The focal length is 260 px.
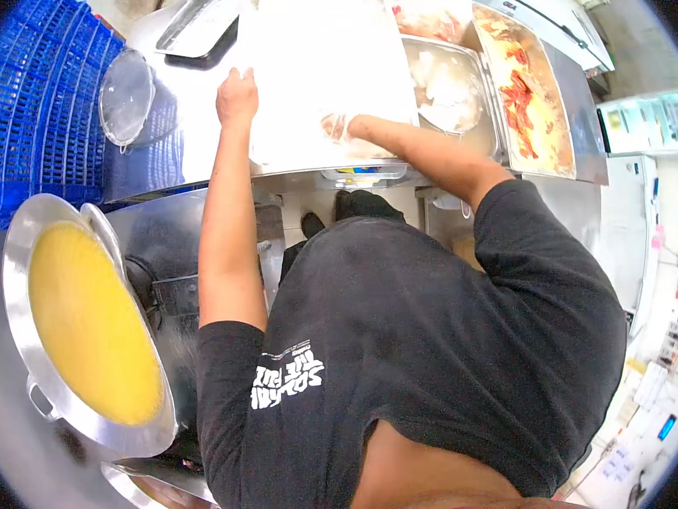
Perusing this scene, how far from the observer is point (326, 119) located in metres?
0.437

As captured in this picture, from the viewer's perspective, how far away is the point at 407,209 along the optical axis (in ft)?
4.963

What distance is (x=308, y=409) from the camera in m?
0.181

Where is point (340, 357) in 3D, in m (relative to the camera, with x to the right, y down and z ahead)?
(0.002, 0.089, 0.213)

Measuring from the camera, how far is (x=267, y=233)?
129.8 centimetres

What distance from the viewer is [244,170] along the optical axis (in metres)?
0.331

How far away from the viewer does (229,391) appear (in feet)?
0.638

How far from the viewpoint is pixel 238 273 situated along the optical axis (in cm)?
28.2

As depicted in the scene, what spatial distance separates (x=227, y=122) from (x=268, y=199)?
1047mm

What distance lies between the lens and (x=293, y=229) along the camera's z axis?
1.341 m

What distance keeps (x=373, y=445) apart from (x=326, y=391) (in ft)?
0.194

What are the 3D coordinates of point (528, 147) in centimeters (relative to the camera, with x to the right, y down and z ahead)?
(55.7, -30.8, 55.9)

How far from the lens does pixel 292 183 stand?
4.683 feet

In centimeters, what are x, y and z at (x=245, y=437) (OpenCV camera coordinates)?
(-7.7, 15.3, 16.7)

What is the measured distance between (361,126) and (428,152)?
12.4cm
